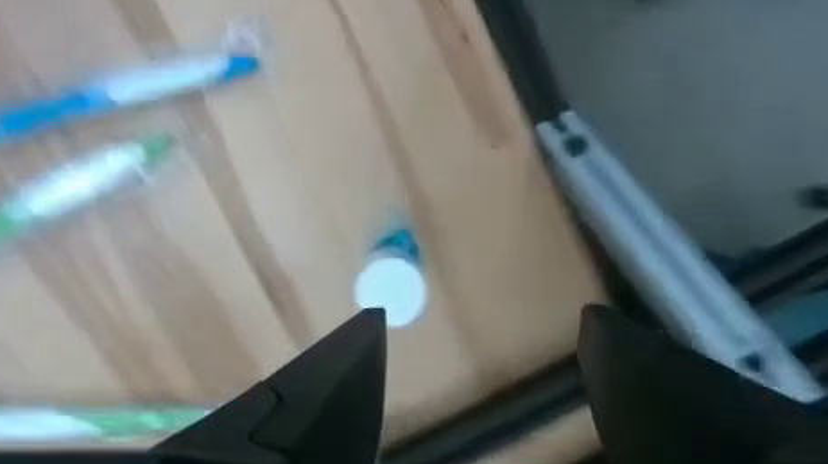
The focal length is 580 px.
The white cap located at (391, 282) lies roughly 8.0 centimetres from the fingertips.
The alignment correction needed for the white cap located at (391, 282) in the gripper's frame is 2.5 centimetres to the left and 2.4 centimetres down.
